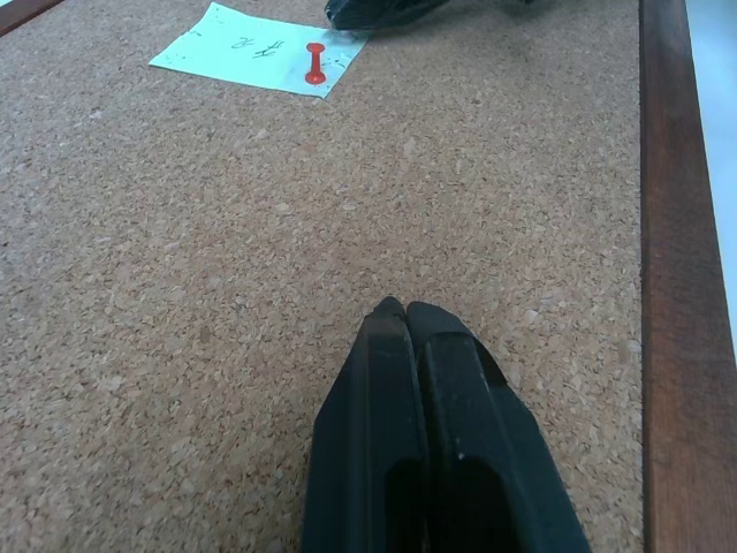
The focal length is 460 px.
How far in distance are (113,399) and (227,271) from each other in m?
0.038

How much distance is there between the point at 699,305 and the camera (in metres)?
0.106

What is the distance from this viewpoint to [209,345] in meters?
0.103

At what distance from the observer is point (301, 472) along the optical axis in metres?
0.087

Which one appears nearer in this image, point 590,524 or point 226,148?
point 590,524

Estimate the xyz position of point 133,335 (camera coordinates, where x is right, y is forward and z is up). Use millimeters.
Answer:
(-54, 104, -13)

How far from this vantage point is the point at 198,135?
0.149m

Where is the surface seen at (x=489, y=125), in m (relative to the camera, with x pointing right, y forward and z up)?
(0.040, 0.151, 0.051)

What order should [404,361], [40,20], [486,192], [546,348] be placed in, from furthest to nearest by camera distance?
[40,20]
[486,192]
[546,348]
[404,361]

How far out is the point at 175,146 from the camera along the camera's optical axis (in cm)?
14.5

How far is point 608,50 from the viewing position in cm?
18.0

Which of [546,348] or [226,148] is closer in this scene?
[546,348]

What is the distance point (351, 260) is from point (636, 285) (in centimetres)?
7.1

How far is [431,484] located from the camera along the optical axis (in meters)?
0.061

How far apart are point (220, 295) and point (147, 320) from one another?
1.8cm

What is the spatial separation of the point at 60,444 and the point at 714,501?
0.411ft

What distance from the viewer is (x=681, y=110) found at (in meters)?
0.153

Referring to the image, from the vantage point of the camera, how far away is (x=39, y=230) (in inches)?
4.90

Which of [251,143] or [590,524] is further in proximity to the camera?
[251,143]

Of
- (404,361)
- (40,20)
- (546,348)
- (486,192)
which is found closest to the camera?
(404,361)

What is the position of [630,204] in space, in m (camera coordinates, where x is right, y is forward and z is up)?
(0.075, 0.128, 0.021)

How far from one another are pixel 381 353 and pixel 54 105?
16.0 centimetres

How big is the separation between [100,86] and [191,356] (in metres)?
0.126
